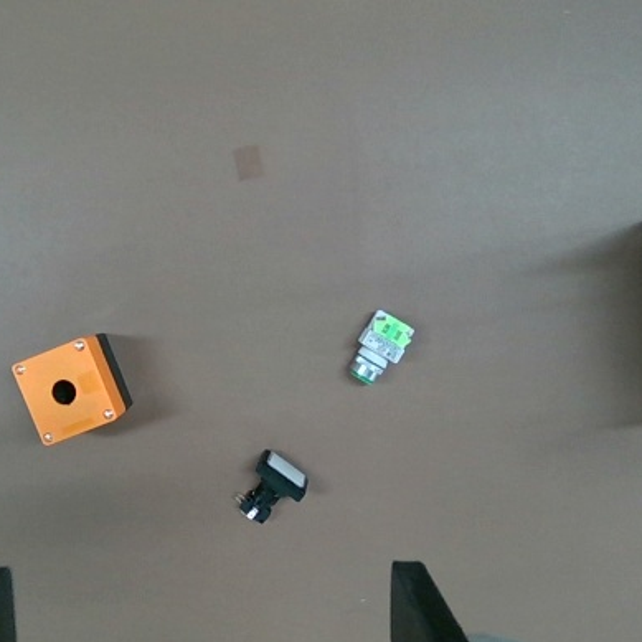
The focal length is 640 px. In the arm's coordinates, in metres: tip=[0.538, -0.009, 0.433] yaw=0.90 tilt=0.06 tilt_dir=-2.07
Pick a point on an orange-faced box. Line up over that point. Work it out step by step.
Orange-faced box: pixel (73, 388)
Spot straight below the gripper: (264, 356)
Error right in the image ≈ -0.165 m
Error up in the image ≈ -0.019 m
Image right, in the arm's axes = (cos(yaw), sin(yaw)) = (cos(0.90), sin(0.90)) = (0.622, 0.783)
Image up, in the arm's axes = (-sin(yaw), cos(yaw)) = (-0.783, 0.622)
Move = error right × image right + error up × image up = -0.165 × (0.622, 0.783) + (-0.019) × (-0.783, 0.622) = (-0.088, -0.141) m
Target = tip + move = (0.538, -0.009) + (-0.088, -0.141) = (0.450, -0.150) m
Distance to move = √((-0.088)² + (-0.141)²) = 0.166 m
Already lined up (within 0.02 m)? 0.166 ≥ 0.02, so no
